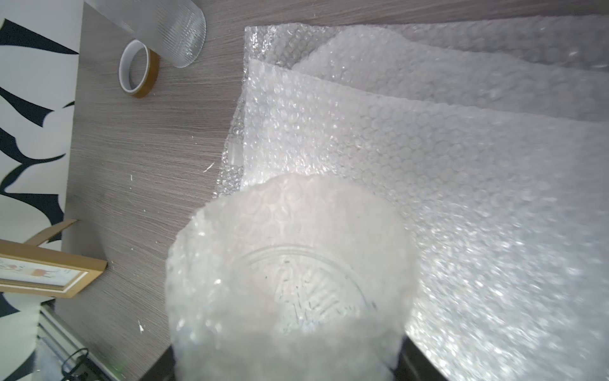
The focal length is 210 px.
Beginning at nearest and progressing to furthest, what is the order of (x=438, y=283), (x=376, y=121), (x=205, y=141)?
(x=438, y=283), (x=376, y=121), (x=205, y=141)

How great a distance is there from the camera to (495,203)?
157 mm

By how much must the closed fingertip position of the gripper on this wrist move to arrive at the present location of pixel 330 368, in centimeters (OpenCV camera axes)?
(1.0, -0.4, -3.4)

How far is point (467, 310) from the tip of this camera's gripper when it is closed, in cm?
14.8

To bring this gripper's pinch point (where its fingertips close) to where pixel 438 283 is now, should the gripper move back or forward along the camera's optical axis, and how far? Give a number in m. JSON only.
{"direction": "forward", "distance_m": 0.072}

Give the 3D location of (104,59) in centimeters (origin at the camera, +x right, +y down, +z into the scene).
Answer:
(-39.5, -25.8, 44.5)

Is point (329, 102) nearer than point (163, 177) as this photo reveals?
Yes

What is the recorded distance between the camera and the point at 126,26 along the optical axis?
0.269m

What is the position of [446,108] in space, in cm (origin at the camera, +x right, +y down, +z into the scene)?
(12.7, -6.5, 17.7)

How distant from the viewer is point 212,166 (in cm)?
31.1

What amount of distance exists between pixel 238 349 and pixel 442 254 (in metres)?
0.168

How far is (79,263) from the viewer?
0.389 m

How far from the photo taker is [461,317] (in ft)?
0.527

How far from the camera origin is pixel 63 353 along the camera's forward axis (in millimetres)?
485

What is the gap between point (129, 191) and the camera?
1.297ft

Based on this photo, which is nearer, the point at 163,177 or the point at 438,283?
the point at 438,283

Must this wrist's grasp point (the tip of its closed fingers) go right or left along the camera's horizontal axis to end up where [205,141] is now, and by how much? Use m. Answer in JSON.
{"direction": "left", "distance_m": 0.132}

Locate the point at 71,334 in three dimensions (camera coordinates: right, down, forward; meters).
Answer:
(-0.498, 0.297, 0.476)

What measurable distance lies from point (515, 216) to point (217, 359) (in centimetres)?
20.3

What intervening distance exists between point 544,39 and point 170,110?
0.442 m

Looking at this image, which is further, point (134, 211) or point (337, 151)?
point (134, 211)

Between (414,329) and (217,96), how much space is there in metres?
0.345

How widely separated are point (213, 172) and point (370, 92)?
0.743 ft

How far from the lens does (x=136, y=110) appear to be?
0.393 meters

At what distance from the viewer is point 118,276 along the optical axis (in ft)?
1.332

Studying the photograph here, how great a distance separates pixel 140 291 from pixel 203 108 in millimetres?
316

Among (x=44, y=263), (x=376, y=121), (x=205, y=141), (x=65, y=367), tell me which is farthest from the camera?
(x=65, y=367)
